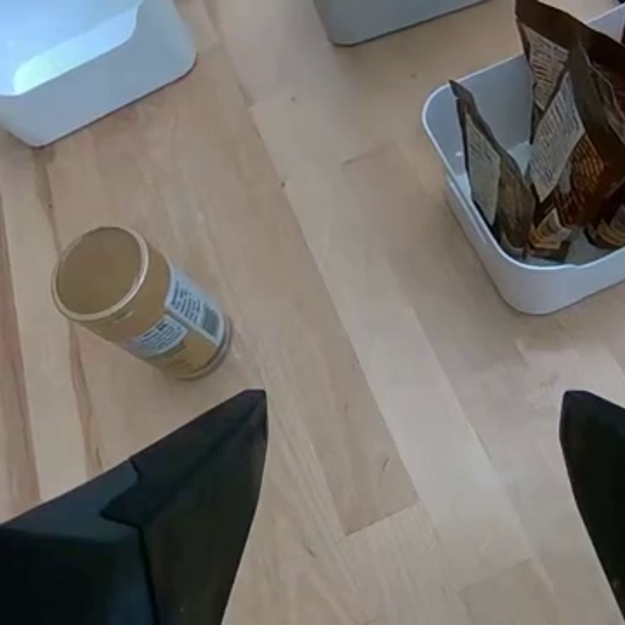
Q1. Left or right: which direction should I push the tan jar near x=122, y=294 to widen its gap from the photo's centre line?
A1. left

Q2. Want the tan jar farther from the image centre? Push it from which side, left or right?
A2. right

